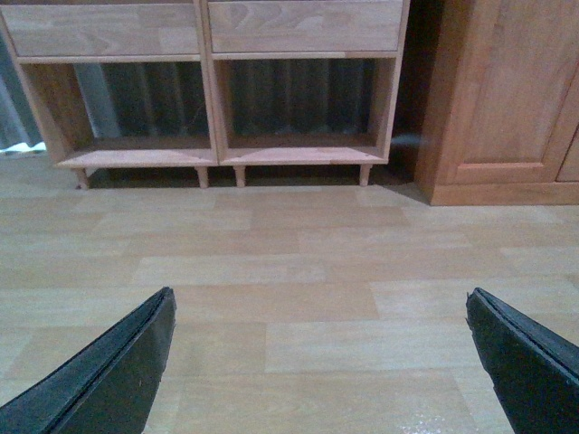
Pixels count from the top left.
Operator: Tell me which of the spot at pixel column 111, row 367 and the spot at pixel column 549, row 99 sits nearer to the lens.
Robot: The spot at pixel column 111, row 367 sits closer.
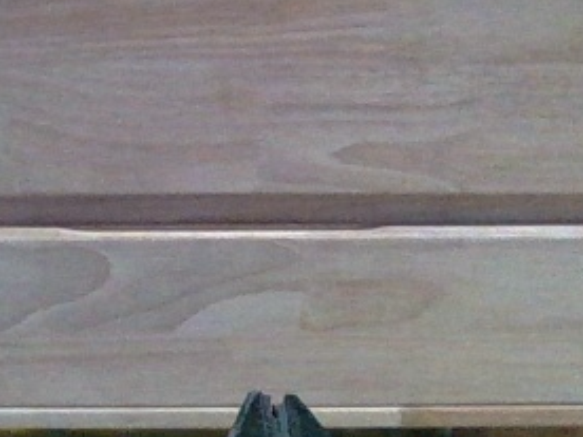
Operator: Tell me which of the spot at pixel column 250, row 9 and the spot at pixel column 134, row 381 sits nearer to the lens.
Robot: The spot at pixel column 250, row 9 sits closer.
